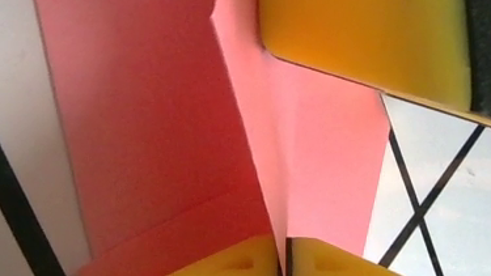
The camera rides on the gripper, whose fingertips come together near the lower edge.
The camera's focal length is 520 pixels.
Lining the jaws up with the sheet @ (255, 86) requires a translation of 5 millimetres to the left and 32 millimetres up.
